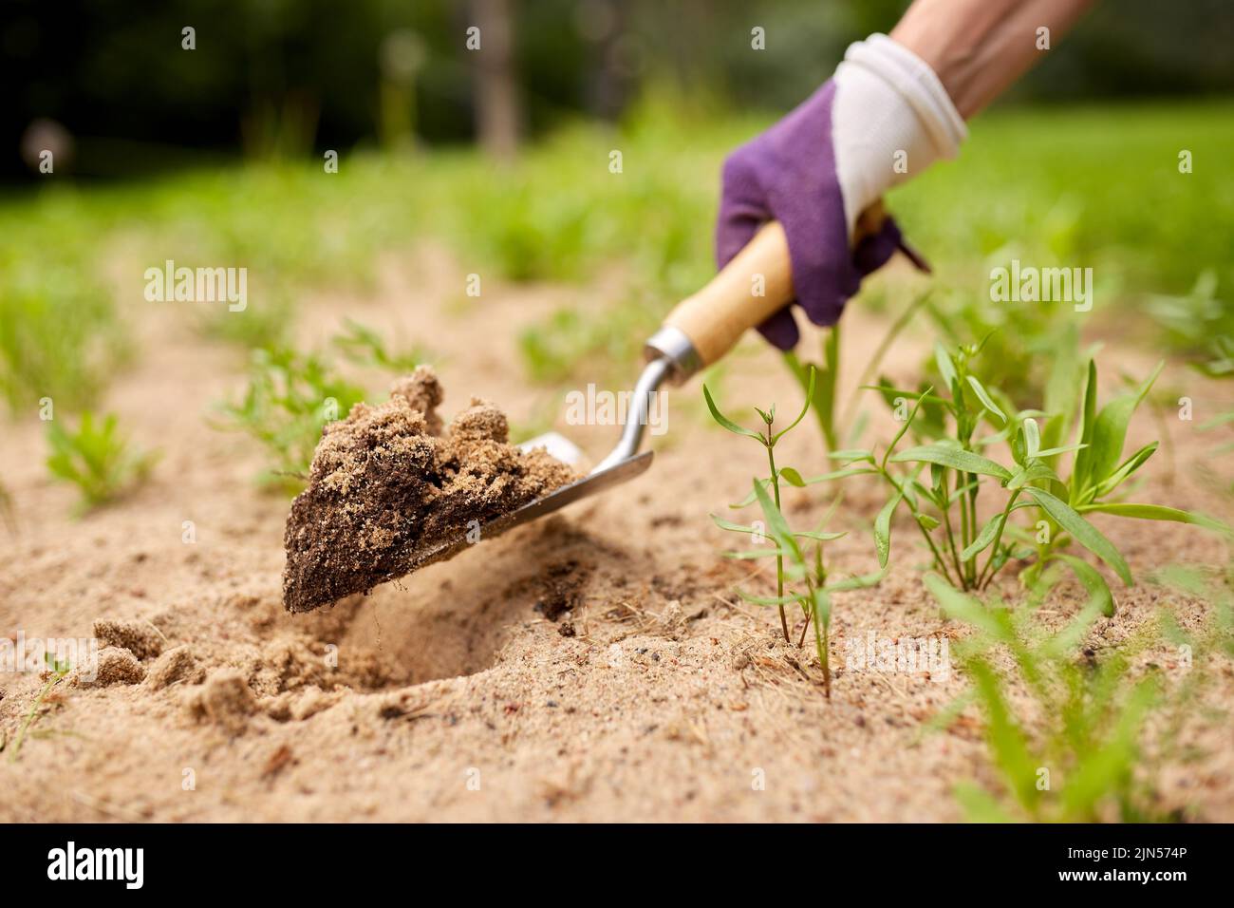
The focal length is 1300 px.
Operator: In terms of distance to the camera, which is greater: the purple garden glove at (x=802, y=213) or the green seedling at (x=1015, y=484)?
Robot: The purple garden glove
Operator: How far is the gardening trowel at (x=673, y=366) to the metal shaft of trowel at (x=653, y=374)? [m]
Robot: 0.010 m
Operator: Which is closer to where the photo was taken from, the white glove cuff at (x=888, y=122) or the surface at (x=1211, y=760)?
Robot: The surface at (x=1211, y=760)
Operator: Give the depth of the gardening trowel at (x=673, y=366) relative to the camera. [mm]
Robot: 587 mm
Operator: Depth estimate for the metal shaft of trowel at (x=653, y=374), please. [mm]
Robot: 584 mm
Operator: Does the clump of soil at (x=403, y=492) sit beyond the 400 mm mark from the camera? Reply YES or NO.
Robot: YES
